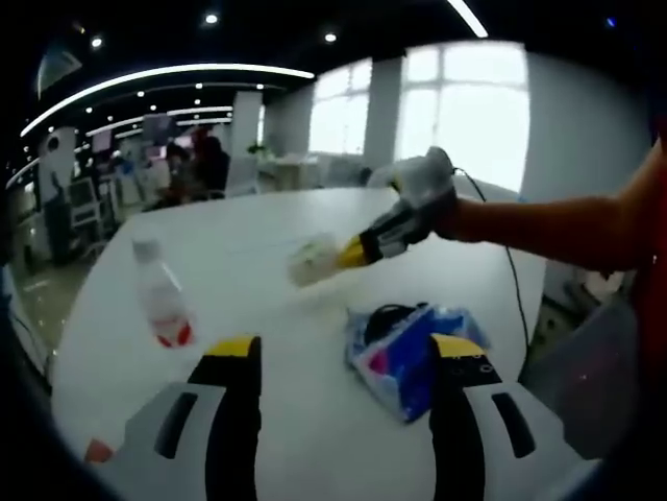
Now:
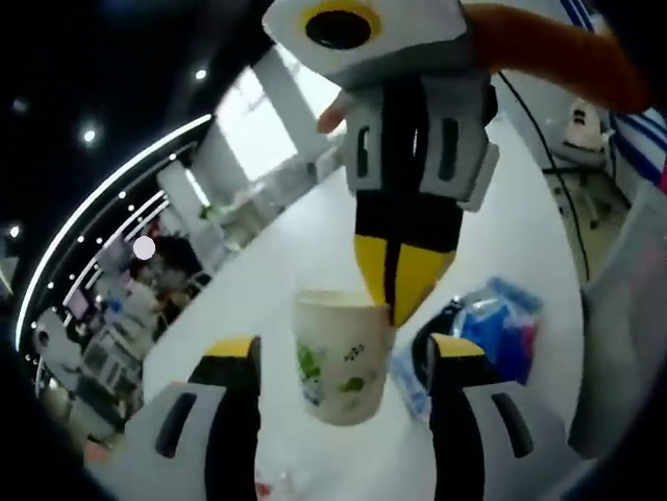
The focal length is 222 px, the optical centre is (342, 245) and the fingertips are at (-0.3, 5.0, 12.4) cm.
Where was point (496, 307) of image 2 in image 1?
[453, 317]
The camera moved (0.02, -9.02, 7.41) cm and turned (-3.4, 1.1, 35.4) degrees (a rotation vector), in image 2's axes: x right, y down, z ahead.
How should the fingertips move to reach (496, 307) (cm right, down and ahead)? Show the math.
Match in image 1: (453, 317)
Lens distortion: too large to triangulate
Estimated depth ≈ 19.4 cm
Right of the camera ≈ 17.0 cm
Down from the camera ≈ 6.9 cm
From the fingertips = (right, down, depth) − fingertips = (17.0, 6.9, 19.4) − (-0.3, 5.0, 12.4) = (17.3, 1.9, 7.0) cm
Would closing now pinch that exact spot? no
